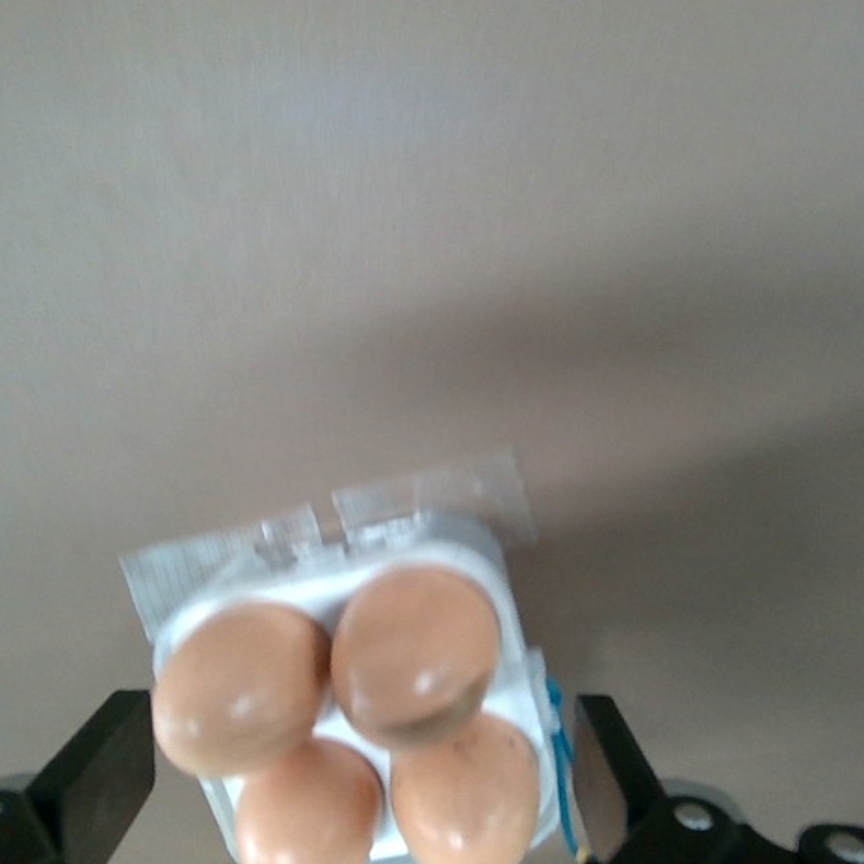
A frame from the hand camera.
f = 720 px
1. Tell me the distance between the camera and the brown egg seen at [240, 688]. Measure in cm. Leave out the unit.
15.9
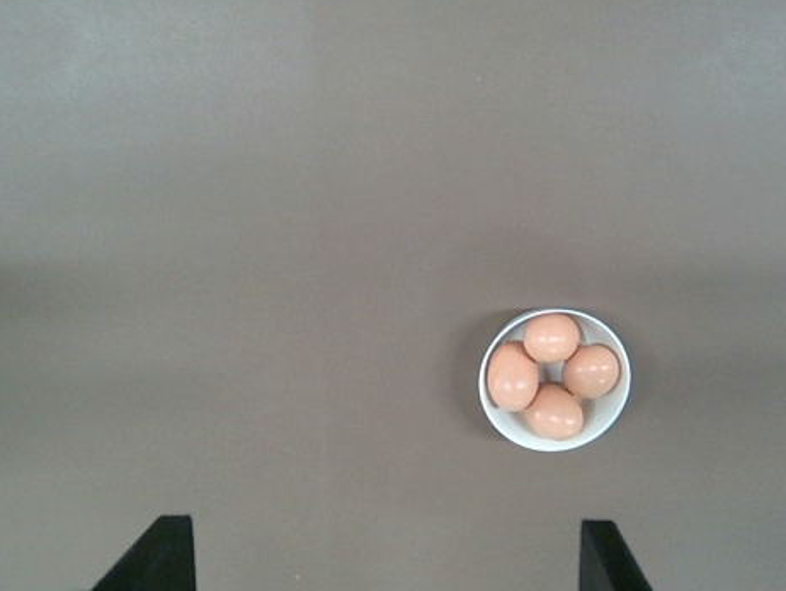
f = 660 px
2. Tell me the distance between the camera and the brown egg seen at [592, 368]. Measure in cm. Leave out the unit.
50.9
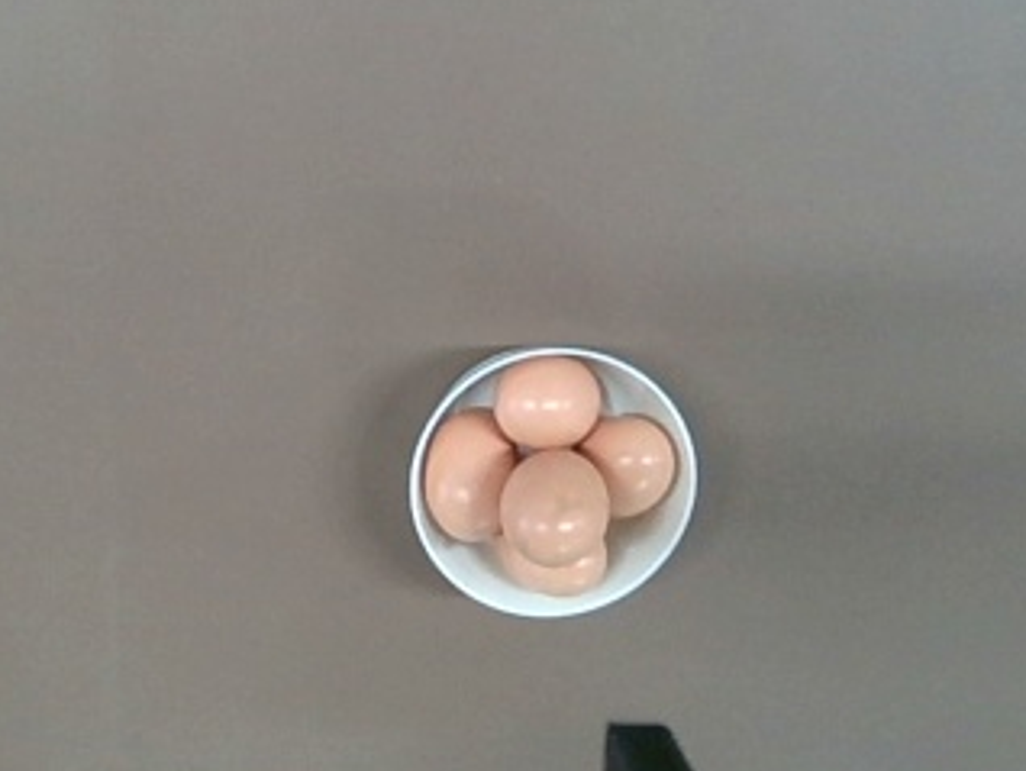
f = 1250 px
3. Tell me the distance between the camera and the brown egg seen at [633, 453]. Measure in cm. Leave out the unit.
51.0
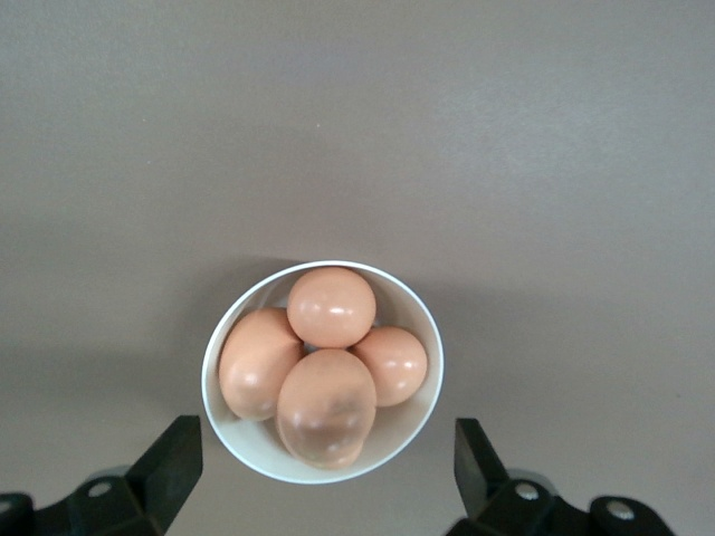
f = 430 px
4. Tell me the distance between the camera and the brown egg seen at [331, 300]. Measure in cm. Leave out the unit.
20.2
